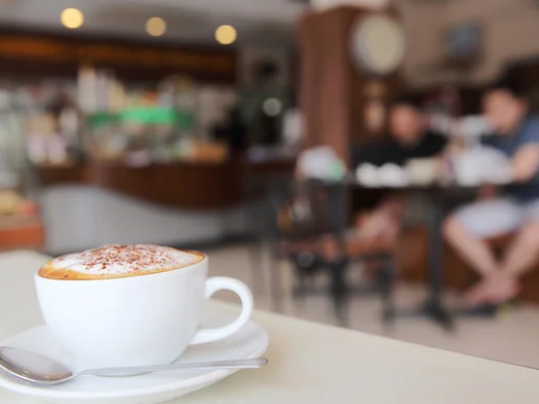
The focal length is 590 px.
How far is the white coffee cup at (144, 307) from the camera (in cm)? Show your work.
Opposite edges: (44, 322), (253, 304)
Actual span ~ 17.8 cm
Span in the image = sqrt((253 - 44)**2 + (322 - 304)**2) = 210 px
Distance = focal length * actual span / span in the image = 590 * 17.8 / 210 = 50.0 cm
